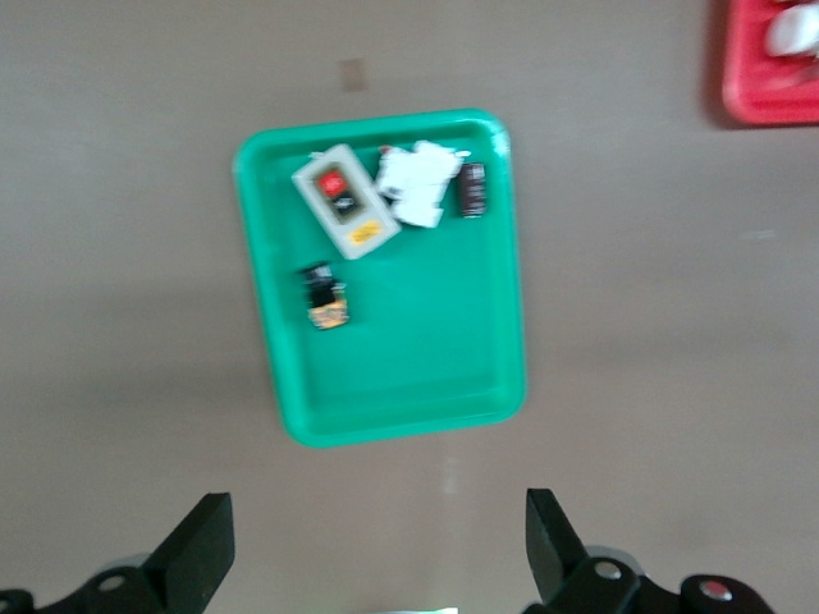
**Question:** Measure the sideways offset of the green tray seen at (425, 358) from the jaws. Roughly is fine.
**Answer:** right by 0.02 meters

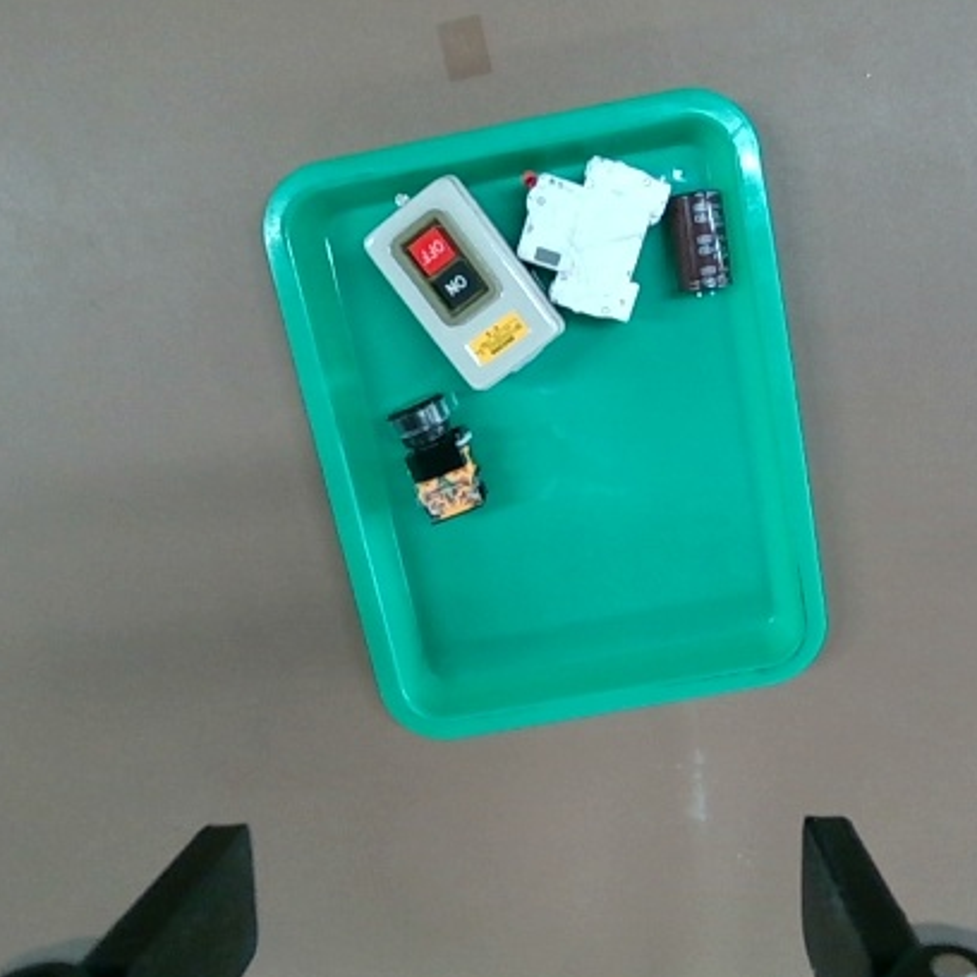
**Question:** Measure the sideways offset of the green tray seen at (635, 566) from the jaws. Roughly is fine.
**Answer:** right by 0.04 meters

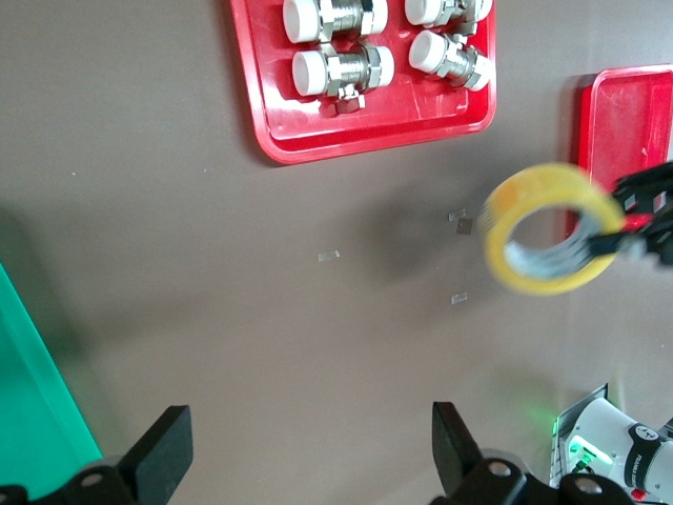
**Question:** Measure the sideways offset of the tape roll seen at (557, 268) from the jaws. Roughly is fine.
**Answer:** right by 0.24 meters

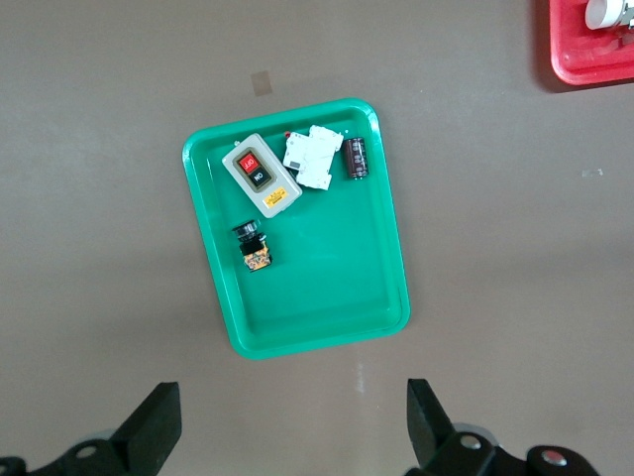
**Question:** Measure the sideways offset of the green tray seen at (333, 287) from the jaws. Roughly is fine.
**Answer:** right by 0.03 meters

